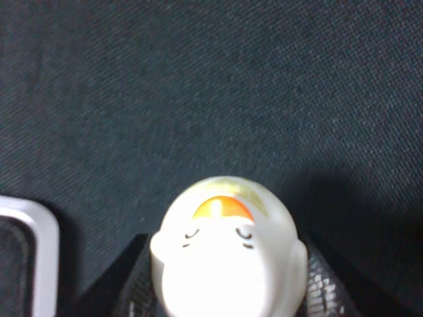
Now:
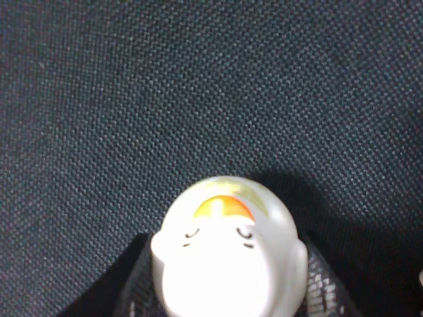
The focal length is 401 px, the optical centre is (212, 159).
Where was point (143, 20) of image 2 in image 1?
out of view
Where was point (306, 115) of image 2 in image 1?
[363, 54]
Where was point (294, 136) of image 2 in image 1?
[352, 70]
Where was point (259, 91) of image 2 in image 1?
[328, 33]
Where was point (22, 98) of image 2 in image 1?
[149, 32]
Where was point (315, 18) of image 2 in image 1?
out of view
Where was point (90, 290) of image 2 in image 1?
on the gripper
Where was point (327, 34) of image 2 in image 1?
out of view
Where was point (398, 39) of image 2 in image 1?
out of view
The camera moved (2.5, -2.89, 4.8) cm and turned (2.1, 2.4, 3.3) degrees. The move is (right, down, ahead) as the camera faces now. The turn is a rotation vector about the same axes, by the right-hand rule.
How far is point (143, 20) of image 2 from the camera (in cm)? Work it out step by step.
Match in image 1: out of view, so can't triangulate
Depth by eye ≈ 13.5 cm
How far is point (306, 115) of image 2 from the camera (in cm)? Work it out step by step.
Match in image 1: (363, 54)
Lens distortion: small
With the camera's turn undone = (363, 54) rotated by (-2.1, -2.4, -3.3) degrees = (337, 63)
Shift in y = 63 − 115 = -52 px
Pixels from centre = 63 − 159 = -96 px
Depth = (focal length × move down − pixels from centre × move ahead) ÷ shift = (401 × (-2.89) − (-96) × 4.8) ÷ (-52) = (-1158.89 − (-460.8)) ÷ (-52) = -698.09 ÷ (-52) = 13.4 cm
